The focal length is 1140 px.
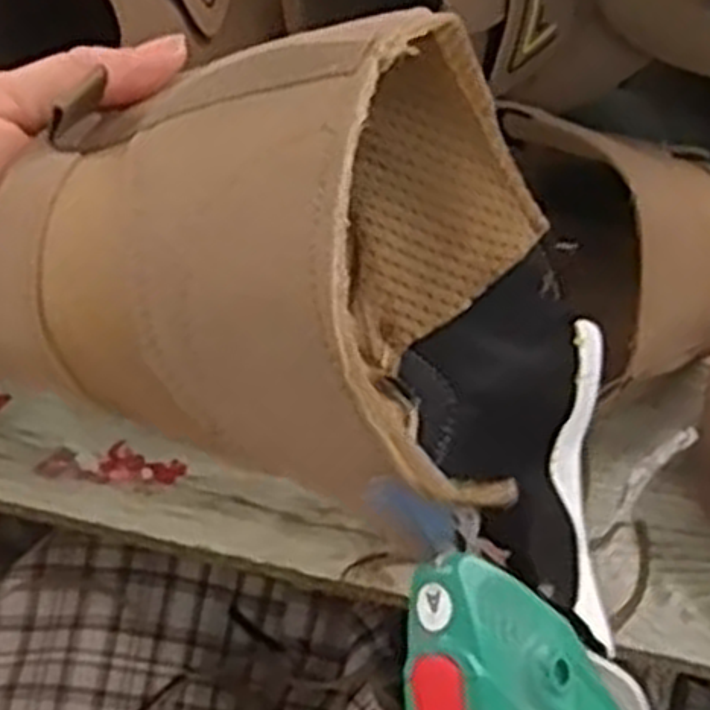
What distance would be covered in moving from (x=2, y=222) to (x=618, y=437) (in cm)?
36.9

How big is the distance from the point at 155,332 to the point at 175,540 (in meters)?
0.30

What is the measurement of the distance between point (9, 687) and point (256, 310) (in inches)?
14.70

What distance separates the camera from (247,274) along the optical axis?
24.6 cm

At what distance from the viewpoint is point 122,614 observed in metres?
0.57

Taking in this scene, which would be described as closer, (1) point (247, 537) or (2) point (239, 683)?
(1) point (247, 537)

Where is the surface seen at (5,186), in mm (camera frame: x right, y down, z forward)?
(-90, -44, 300)

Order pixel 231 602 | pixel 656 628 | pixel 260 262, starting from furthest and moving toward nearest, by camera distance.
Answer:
pixel 231 602, pixel 656 628, pixel 260 262

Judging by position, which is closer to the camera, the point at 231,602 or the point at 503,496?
the point at 503,496

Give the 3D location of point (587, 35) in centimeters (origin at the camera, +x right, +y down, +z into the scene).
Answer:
(11.0, -15.1, 52.4)

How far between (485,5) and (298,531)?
10.12 inches

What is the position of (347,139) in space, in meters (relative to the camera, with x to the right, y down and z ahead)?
(-0.002, -0.048, 0.252)

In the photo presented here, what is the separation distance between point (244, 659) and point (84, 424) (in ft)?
0.50

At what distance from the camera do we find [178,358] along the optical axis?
10.32 inches

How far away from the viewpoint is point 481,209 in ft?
1.25

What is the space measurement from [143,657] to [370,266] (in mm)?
287

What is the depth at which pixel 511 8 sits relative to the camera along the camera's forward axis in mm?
480

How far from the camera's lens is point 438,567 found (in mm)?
253

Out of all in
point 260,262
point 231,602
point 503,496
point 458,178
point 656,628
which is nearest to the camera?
point 260,262

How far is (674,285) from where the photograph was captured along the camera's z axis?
1.620 ft

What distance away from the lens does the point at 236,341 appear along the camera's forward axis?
0.25m

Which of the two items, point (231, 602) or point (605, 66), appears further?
point (231, 602)

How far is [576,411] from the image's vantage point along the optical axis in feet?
1.42
